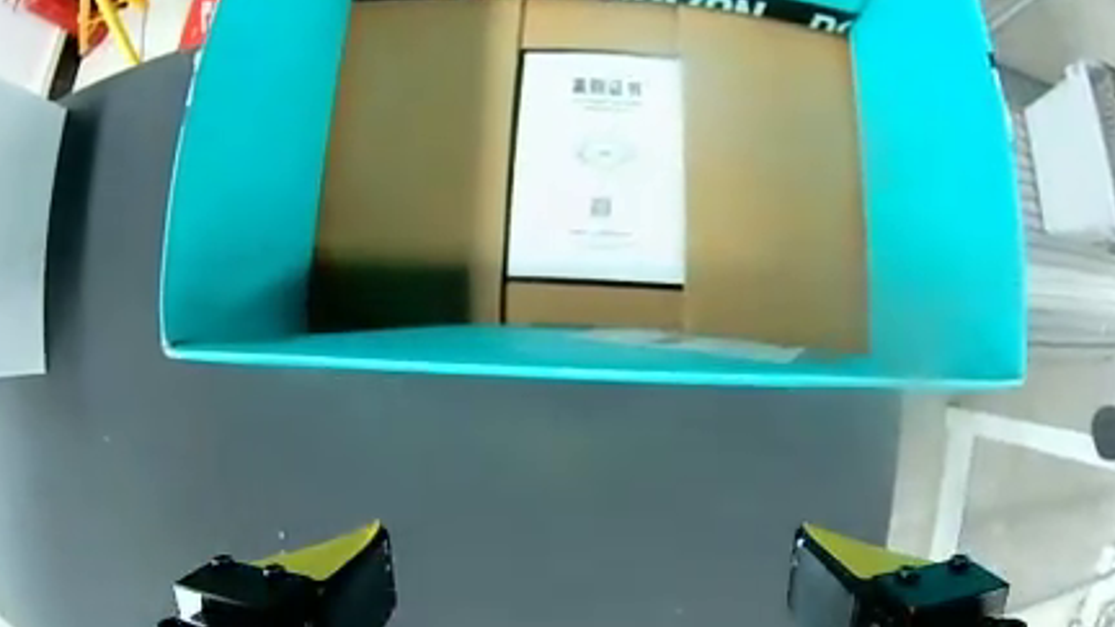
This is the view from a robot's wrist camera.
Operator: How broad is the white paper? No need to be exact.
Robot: about 11 centimeters
